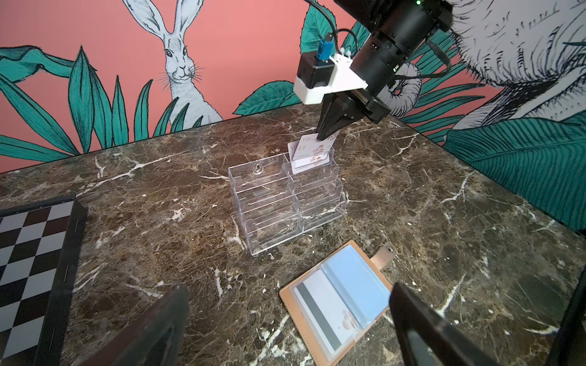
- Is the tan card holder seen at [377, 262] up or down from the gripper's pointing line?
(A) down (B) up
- A
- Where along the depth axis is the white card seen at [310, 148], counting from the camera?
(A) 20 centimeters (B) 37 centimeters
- B
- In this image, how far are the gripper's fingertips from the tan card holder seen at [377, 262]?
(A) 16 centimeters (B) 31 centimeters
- B
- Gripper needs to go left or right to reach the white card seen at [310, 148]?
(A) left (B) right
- B
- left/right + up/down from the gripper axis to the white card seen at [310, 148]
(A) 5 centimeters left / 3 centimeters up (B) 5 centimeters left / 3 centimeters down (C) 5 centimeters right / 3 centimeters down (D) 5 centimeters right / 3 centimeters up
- C
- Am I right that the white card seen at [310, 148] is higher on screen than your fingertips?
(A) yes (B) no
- A
